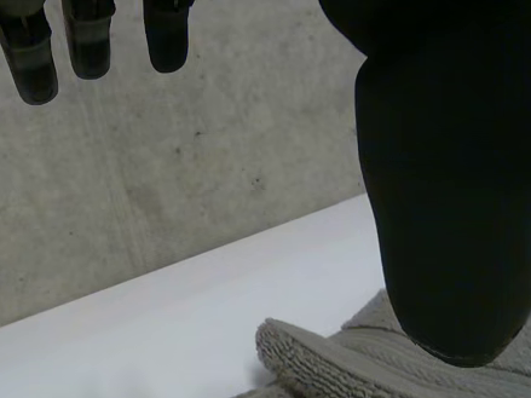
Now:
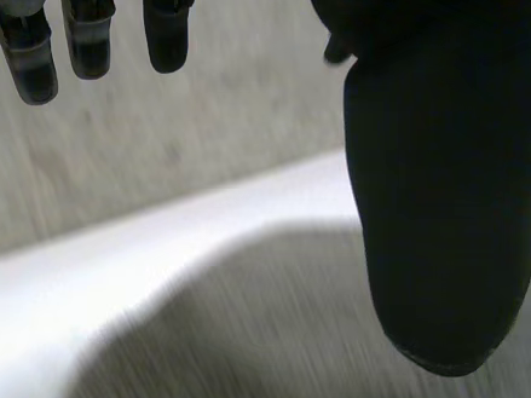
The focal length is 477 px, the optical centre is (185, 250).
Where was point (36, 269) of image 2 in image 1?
[140, 300]
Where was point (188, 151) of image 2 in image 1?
[272, 181]
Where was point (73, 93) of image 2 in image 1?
[164, 131]
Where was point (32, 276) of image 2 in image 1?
[137, 308]
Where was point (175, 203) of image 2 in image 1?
[262, 233]
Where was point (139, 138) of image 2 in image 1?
[226, 171]
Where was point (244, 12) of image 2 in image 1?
[322, 45]
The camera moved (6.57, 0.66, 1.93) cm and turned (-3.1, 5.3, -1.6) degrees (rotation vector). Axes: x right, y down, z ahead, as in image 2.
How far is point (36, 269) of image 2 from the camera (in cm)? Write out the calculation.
Match in image 1: (140, 300)
Lens distortion: small
Without the rotation = (140, 300) rotated by (3.1, -5.3, 1.6) degrees = (94, 273)
Parallax in x = 94 − 36 = 58 px
Pixels from centre = 94 − 185 = -91 px
Depth = (focal length × move right − pixels from centre × move ahead) ÷ parallax = (477 × 6.57 − (-91) × 1.93) ÷ 58 = (3133.89 − (-175.63)) ÷ 58 = 3309.52 ÷ 58 = 57.1 cm
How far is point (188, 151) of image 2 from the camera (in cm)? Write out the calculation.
Match in image 1: (272, 181)
Lens distortion: small
Without the rotation = (272, 181) rotated by (3.1, -5.3, 1.6) degrees = (230, 157)
Parallax in x = 230 − 188 = 42 px
Pixels from centre = 230 − 185 = 45 px
Depth = (focal length × move right − pixels from centre × move ahead) ÷ parallax = (477 × 6.57 − 45 × 1.93) ÷ 42 = (3133.89 − 86.85) ÷ 42 = 3047.04 ÷ 42 = 72.5 cm
